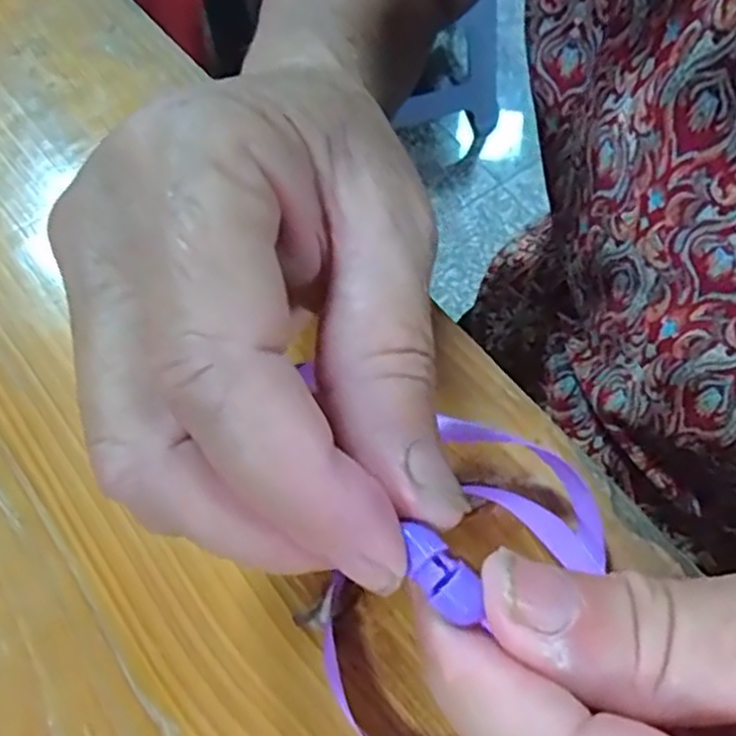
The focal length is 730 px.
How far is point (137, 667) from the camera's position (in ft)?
0.655

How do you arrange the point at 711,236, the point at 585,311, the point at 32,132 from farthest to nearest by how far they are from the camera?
the point at 585,311 → the point at 32,132 → the point at 711,236

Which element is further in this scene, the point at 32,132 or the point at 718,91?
the point at 32,132

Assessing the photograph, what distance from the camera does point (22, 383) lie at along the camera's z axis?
0.236 meters

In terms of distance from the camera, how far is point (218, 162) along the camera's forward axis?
116 millimetres

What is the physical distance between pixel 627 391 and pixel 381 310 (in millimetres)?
215

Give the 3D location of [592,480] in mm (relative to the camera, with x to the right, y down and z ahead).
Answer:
(71, 36, 230)

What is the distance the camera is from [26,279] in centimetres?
25.5

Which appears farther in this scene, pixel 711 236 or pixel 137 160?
pixel 711 236

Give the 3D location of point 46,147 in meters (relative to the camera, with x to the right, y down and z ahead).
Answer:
(-0.123, -0.084, 0.278)

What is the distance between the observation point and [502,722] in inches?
4.20

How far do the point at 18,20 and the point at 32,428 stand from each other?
18.8cm

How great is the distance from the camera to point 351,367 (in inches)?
5.04

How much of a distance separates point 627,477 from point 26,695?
10.03 inches

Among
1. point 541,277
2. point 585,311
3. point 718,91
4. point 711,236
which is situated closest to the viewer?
point 718,91

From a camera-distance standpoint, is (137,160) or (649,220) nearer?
(137,160)

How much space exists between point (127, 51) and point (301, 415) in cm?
26.2

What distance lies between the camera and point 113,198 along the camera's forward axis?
0.402 ft

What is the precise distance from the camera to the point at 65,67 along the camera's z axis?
298 mm

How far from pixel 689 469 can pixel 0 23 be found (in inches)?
13.45

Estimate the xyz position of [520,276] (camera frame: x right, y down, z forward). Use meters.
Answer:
(0.096, -0.058, 0.460)

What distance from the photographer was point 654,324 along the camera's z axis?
28.9cm

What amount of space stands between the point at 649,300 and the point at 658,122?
73 millimetres
